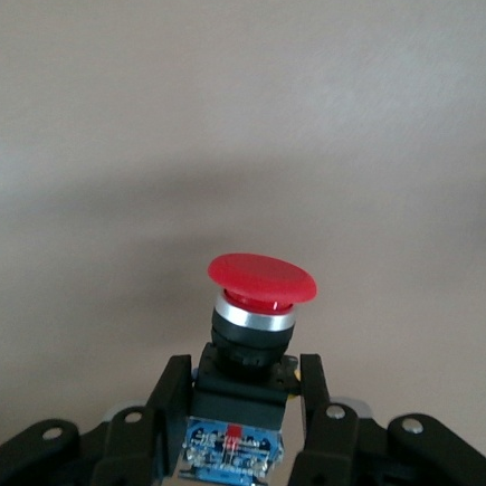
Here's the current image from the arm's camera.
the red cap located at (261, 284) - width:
3.8cm
